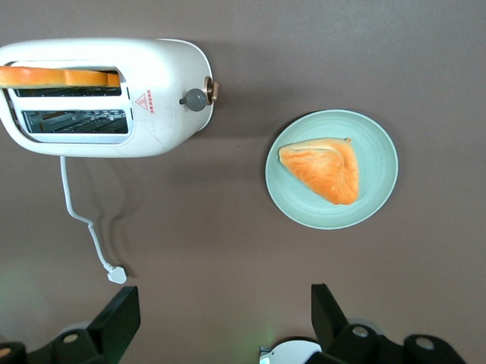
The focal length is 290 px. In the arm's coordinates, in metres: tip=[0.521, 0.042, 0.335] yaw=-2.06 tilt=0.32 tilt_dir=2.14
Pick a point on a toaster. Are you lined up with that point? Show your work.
Toaster: pixel (161, 104)
Spot straight below the gripper: (273, 132)
Error right in the image ≈ -0.106 m
Error up in the image ≈ 0.068 m
Image right, in the arm's axes = (cos(yaw), sin(yaw)) = (cos(-2.06), sin(-2.06)) = (-0.470, -0.883)
Image up, in the arm's axes = (-sin(yaw), cos(yaw)) = (0.883, -0.470)
Move = error right × image right + error up × image up = -0.106 × (-0.470, -0.883) + 0.068 × (0.883, -0.470) = (0.110, 0.062) m
New position = tip + move = (0.521, 0.042) + (0.110, 0.062) = (0.631, 0.104) m
Length of the move = √(0.110² + 0.062²) = 0.126 m
Lined up (within 0.02 m)? 0.126 ≥ 0.02, so no
